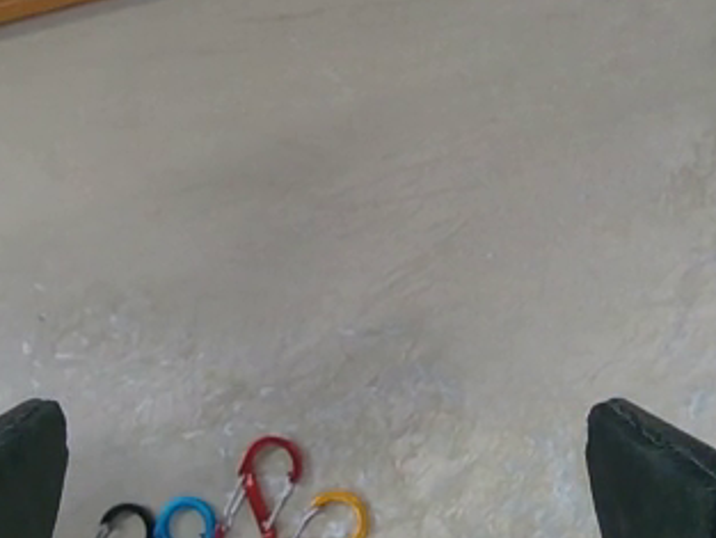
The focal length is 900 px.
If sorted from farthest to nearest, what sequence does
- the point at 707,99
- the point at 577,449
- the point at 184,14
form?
the point at 184,14
the point at 707,99
the point at 577,449

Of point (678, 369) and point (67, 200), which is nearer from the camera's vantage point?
point (678, 369)

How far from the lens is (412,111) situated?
0.36 metres

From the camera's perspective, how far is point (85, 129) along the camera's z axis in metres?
0.38

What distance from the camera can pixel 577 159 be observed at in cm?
34.1

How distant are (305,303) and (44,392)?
0.11 meters

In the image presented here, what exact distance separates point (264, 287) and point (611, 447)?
0.747ft

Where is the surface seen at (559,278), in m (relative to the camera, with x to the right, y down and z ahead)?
(0.073, 0.004, 0.331)

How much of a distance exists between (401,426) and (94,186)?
16.4 centimetres

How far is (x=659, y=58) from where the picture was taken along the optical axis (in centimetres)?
34.5

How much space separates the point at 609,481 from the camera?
13.9cm

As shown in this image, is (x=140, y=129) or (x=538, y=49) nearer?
(x=538, y=49)

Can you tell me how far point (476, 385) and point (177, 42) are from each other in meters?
0.19

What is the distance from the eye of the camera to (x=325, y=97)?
367mm

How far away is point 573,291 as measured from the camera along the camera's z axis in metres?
0.33

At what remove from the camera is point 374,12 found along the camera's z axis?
0.37 metres

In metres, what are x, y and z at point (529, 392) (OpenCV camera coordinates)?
(0.061, 0.044, 0.322)

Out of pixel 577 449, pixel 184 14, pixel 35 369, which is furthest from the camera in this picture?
pixel 184 14

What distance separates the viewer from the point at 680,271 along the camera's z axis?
1.061 feet

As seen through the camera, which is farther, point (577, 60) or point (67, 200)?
point (67, 200)

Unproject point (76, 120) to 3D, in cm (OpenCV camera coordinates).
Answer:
(-12.1, -6.4, 38.7)

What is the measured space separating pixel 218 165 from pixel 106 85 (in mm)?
66

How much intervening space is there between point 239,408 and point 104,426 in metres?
0.06
